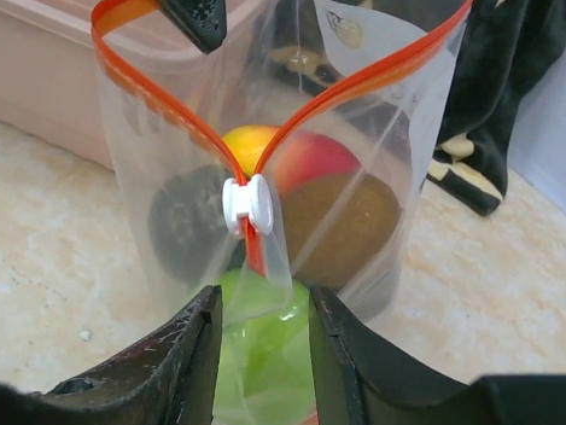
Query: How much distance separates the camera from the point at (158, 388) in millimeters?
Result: 73
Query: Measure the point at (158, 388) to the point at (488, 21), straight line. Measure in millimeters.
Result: 538
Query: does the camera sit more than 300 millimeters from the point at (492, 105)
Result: yes
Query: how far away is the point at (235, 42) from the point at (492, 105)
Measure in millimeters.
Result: 313
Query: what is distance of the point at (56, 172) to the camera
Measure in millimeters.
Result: 409
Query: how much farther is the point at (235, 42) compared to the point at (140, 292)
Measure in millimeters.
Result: 54
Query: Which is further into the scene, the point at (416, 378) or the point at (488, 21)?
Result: point at (488, 21)
